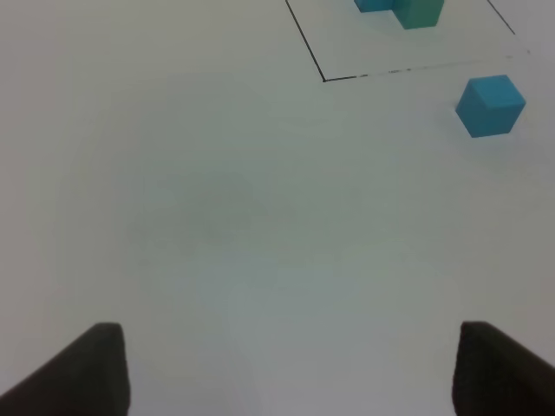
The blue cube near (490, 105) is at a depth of 463 millimeters.
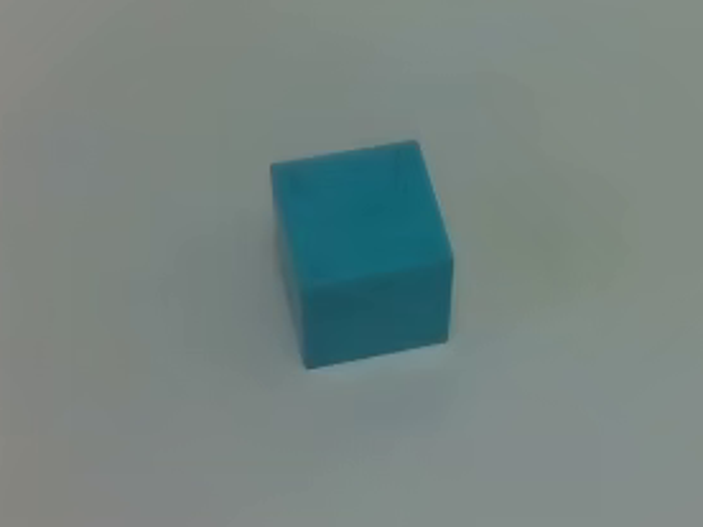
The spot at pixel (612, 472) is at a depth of 377 millimeters.
